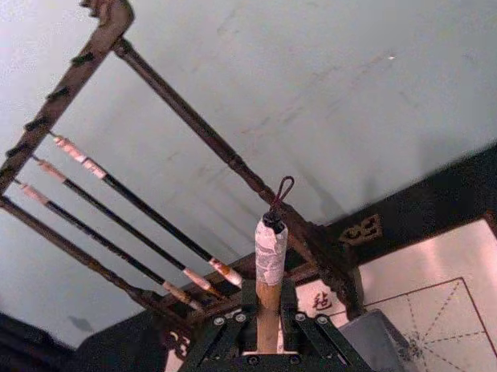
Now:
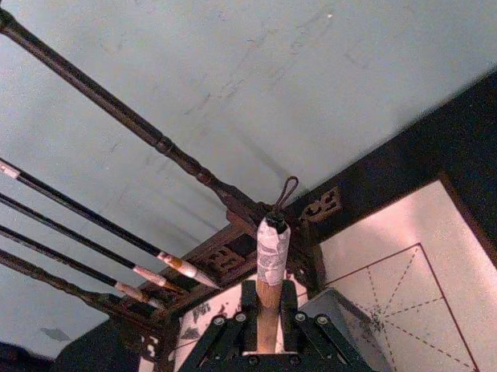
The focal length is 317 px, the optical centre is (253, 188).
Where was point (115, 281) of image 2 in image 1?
[163, 280]
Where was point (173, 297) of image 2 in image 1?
[212, 302]
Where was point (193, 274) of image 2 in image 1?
[238, 282]
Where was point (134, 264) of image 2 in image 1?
[184, 267]
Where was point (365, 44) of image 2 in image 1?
[422, 85]
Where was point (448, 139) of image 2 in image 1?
[495, 180]
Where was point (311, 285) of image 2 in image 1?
[351, 305]
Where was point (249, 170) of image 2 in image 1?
[294, 189]
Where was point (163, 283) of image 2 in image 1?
[208, 287]
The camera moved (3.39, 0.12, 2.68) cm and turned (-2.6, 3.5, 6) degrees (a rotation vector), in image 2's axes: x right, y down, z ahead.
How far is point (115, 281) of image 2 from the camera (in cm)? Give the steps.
In image 1: (163, 280)
Lens distortion: small
Corrected for the turn = (163, 280) rotated by (2.6, -3.5, -6) degrees = (153, 276)
Shift in x = 153 − 115 = 38 px
Pixels from centre = 153 − 253 = -100 px
Depth = (focal length × move right − pixels from centre × move ahead) / shift = (317 × 3.39 − (-100) × 2.68) / 38 = (1074.63 − (-268)) / 38 = 1342.63 / 38 = 35.3 cm
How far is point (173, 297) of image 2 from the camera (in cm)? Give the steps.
In image 1: (212, 302)
Lens distortion: small
Corrected for the turn = (212, 302) rotated by (2.6, -3.5, -6) degrees = (204, 292)
Shift in x = 204 − 173 = 31 px
Pixels from centre = 204 − 253 = -49 px
Depth = (focal length × move right − pixels from centre × move ahead) / shift = (317 × 3.39 − (-49) × 2.68) / 31 = (1074.63 − (-131.32)) / 31 = 1205.95 / 31 = 38.9 cm
